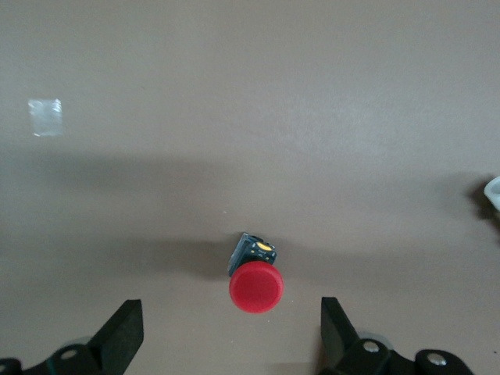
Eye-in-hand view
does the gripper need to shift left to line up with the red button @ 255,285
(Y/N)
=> N
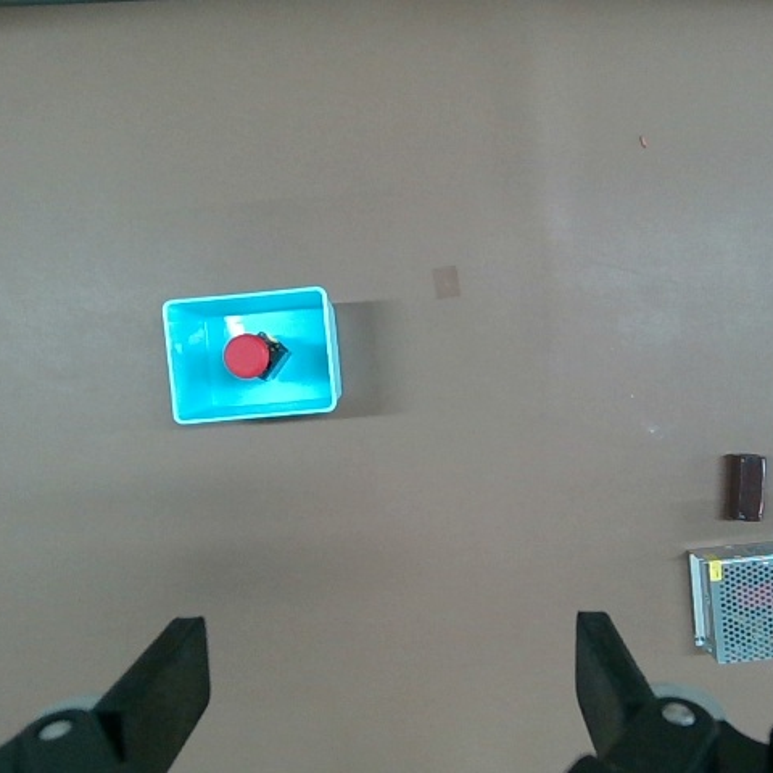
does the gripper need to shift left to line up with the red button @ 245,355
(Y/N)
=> Y
